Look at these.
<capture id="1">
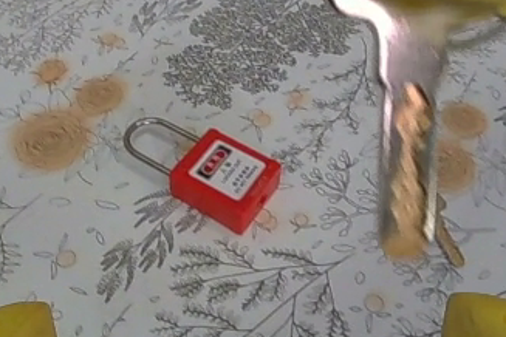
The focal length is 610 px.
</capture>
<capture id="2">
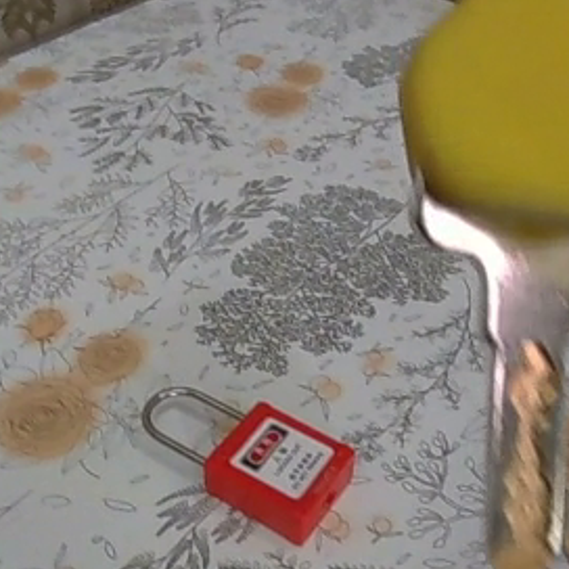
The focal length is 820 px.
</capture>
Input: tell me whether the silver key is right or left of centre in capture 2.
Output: Right.
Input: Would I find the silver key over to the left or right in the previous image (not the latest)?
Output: Right.
